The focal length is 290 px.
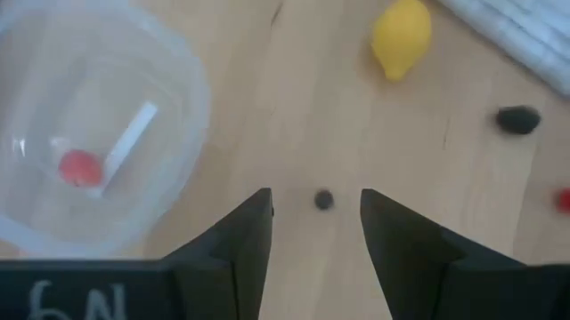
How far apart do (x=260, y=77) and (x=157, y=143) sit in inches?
3.94

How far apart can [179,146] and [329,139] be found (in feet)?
0.40

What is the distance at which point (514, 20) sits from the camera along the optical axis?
0.23 m

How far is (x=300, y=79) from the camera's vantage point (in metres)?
0.24

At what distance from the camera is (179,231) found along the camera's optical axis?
22.8 centimetres

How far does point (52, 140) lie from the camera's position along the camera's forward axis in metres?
0.23

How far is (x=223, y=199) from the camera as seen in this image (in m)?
0.23

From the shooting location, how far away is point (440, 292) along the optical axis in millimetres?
59

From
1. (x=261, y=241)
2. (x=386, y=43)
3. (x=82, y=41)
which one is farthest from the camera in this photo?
(x=82, y=41)

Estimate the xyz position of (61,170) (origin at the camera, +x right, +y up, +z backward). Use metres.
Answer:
(-0.176, -0.008, -0.227)

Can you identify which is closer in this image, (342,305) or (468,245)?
(468,245)

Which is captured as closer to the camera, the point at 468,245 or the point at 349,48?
the point at 468,245

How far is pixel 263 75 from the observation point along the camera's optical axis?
24.0 cm

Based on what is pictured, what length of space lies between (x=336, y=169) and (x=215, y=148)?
0.10 m

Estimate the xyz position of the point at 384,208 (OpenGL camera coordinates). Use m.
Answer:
(0.030, -0.014, -0.085)

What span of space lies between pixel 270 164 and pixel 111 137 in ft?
0.43

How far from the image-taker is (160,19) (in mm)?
243
